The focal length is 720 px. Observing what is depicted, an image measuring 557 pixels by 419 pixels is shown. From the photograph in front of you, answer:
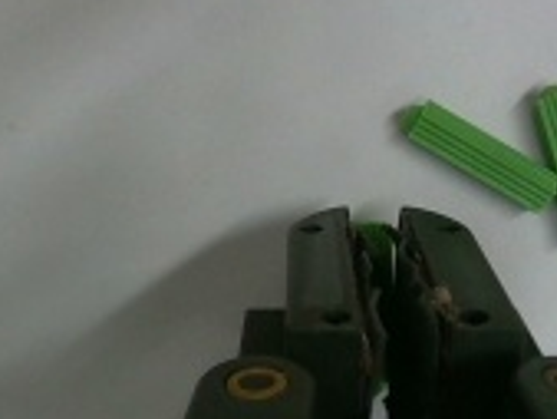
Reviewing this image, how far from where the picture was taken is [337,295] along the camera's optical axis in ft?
0.257

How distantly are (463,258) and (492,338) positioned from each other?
0.014 m

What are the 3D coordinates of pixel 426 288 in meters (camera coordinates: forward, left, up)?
(0.080, -0.017, -0.009)

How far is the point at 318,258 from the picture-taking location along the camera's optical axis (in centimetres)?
8.5

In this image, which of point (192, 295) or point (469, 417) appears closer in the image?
point (469, 417)

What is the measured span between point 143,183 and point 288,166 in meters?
0.022

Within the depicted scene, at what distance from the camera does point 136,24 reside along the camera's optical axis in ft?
0.368

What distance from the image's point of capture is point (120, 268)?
0.108 metres

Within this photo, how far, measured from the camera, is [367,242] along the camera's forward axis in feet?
0.351

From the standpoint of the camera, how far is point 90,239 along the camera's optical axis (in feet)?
0.354

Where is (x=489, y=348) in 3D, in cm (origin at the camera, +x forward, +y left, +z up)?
(7.2, -2.2, -1.4)

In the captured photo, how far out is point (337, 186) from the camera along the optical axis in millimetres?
111

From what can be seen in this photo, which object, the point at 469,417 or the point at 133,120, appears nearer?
the point at 469,417

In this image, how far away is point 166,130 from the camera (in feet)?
0.362

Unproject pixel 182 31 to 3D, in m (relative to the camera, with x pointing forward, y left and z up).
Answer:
(0.112, 0.015, 0.027)

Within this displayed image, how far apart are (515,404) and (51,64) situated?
0.082 m

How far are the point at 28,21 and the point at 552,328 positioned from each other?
0.093 m

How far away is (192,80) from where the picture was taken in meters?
0.111

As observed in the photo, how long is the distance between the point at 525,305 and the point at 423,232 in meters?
0.032

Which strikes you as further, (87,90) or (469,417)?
(87,90)
